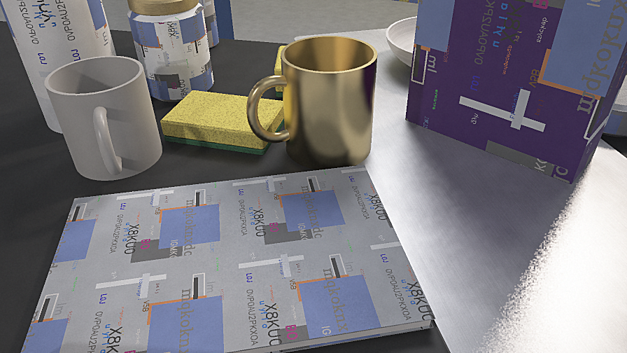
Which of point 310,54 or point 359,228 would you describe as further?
point 310,54

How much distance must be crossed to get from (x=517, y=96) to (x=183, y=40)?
13.48 inches

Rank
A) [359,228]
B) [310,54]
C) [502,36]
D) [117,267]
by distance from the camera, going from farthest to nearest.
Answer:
1. [310,54]
2. [502,36]
3. [359,228]
4. [117,267]

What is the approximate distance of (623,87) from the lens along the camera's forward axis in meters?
0.494

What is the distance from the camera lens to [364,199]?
0.394 m

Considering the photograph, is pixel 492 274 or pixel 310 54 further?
pixel 310 54

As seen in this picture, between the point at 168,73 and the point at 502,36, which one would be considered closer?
the point at 502,36

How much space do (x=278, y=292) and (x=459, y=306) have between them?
0.394ft

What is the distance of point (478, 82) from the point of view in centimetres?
43.6

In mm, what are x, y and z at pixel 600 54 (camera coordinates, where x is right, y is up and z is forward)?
(215, 91, 359)

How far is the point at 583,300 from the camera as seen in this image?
1.051ft

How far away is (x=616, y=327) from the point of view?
0.303 m

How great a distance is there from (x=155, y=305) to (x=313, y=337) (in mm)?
105

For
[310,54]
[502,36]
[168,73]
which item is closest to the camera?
[502,36]

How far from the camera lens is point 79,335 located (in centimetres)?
29.2

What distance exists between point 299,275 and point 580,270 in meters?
0.201

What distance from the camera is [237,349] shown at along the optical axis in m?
0.283

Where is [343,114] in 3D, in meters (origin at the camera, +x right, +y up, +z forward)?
(0.025, 0.053, 0.410)

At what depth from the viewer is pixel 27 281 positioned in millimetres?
343

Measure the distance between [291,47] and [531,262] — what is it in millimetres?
269

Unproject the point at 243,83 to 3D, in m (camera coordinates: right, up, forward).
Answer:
(-0.087, 0.116, 0.598)

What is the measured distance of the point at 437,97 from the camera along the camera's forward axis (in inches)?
18.66

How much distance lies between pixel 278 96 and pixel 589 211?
33.8cm
